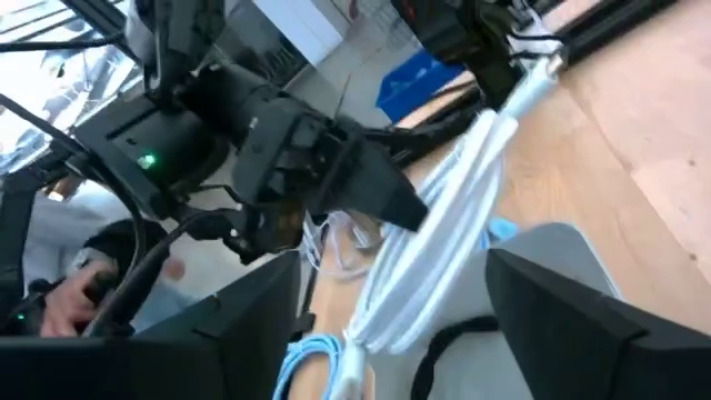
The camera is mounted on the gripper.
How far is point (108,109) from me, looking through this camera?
9.3 inches
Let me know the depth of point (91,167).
9.3 inches
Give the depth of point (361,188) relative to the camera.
8.9 inches
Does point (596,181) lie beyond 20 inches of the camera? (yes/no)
no
